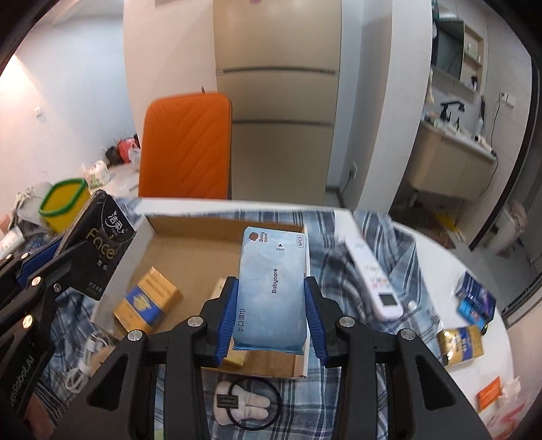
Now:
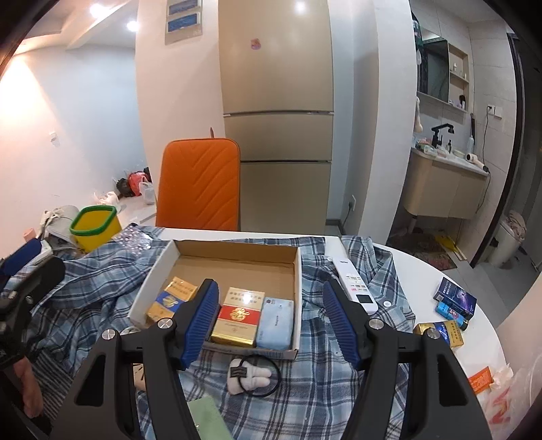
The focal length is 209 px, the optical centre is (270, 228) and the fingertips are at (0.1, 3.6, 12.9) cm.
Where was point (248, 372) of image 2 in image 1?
[240, 402]
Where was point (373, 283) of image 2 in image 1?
[395, 275]
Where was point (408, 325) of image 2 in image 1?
[433, 332]
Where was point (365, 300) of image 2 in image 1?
[388, 301]
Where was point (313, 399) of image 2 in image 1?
[322, 430]
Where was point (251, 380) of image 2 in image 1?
[244, 410]
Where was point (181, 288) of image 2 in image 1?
[154, 283]
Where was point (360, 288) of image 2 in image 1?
[382, 284]
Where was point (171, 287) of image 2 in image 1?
[145, 281]
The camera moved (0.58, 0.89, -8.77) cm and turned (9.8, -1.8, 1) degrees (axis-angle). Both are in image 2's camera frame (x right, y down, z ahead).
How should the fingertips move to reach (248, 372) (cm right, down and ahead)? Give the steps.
In image 1: (240, 402)
Lens distortion: too large to triangulate
Estimated depth ≈ 19.3 cm
Right of the camera ≈ -2.5 cm
Down from the camera ≈ 16.3 cm
Offset = (right, down, depth) - fingertips = (-2.5, 16.3, 19.3) - (0.1, 3.6, 12.9) = (-2.6, 12.7, 6.4) cm
Between the fingers? no
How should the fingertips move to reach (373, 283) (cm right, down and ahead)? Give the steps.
In image 1: (395, 275)
Lens distortion: too large to triangulate
Estimated depth ≈ 31.2 cm
Right of the camera ≈ 17.3 cm
Down from the camera ≈ 9.2 cm
Offset = (right, down, depth) - fingertips = (17.3, 9.2, 31.2) - (0.1, 3.6, 12.9) = (17.2, 5.6, 18.3) cm
Between the fingers? no
